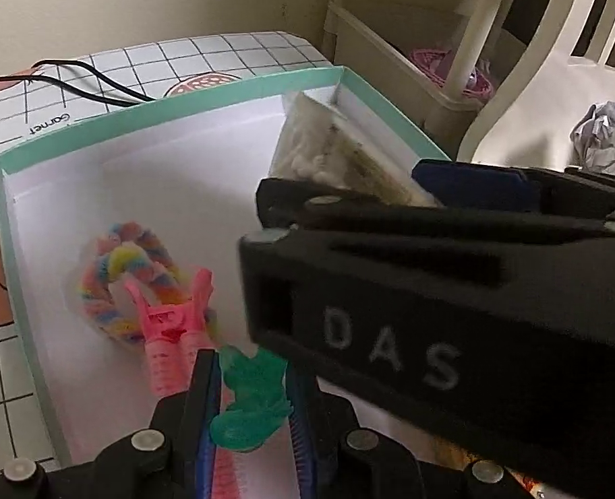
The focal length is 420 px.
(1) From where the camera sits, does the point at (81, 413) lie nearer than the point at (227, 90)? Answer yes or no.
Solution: Yes.
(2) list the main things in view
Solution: shallow box with green rim, fuzzy pastel ring, pink plastic item, clear bag, black gripper, grid-patterned table cover, black cables, pale bin, white chair
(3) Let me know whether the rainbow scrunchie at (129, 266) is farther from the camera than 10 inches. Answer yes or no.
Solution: No.
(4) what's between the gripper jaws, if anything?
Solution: a green, rubbery-looking piece
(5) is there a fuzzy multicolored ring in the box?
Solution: Yes, it's on the left side of the box.
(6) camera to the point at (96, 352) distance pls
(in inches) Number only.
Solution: 6.0
